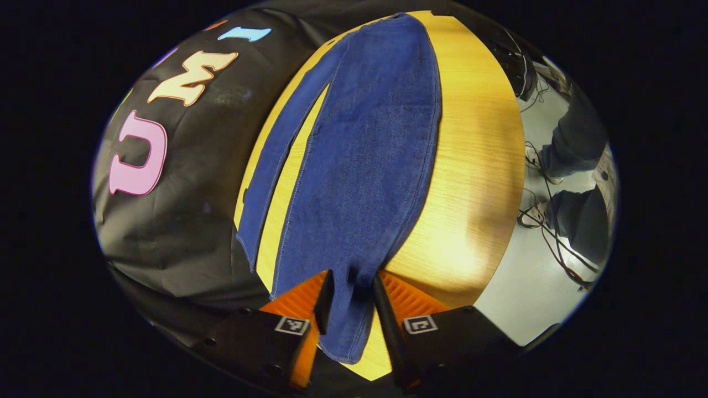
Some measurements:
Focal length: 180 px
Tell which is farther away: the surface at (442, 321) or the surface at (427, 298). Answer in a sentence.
That's the surface at (427, 298).
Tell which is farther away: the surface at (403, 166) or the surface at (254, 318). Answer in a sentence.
That's the surface at (403, 166).
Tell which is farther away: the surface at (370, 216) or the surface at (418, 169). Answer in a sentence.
That's the surface at (370, 216).
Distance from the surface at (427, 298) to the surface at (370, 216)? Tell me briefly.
Around 9.7 cm.
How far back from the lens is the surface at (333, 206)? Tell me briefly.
20.1 cm or so.
